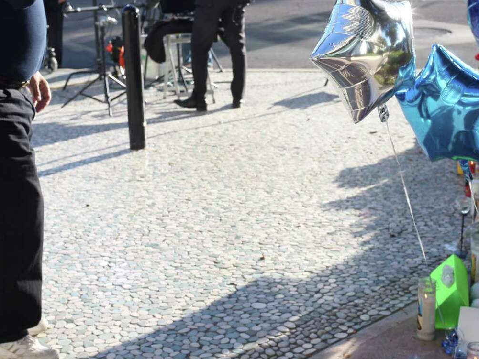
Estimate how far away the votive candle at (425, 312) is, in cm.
362.5
